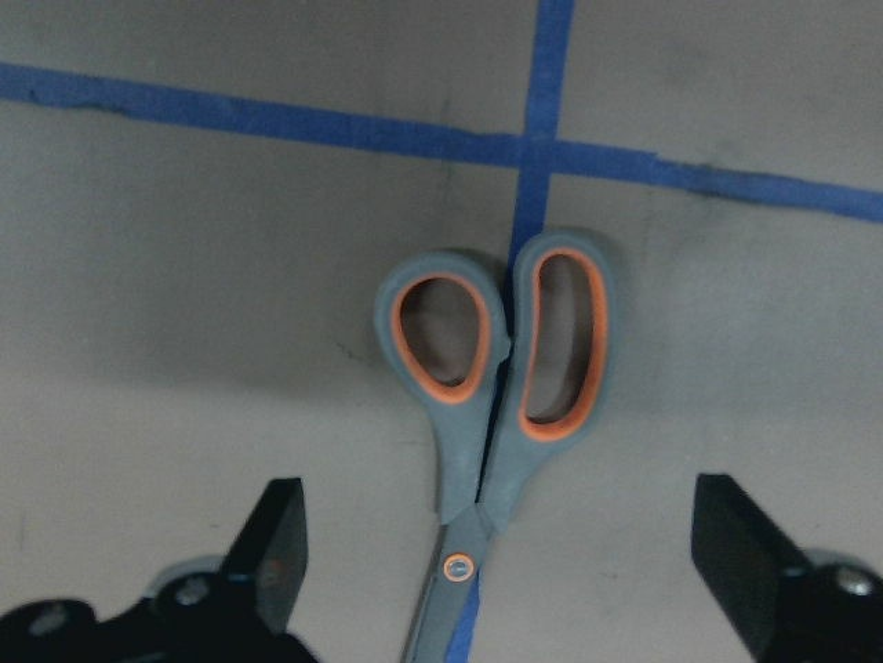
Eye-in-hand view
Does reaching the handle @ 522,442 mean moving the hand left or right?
right
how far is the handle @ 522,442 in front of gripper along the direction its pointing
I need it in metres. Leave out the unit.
0.055
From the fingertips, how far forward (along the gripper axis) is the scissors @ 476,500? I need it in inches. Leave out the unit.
2.3
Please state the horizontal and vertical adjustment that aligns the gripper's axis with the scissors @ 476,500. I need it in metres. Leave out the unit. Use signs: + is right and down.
[-0.005, 0.032]
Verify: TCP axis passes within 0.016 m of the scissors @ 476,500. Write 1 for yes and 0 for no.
0
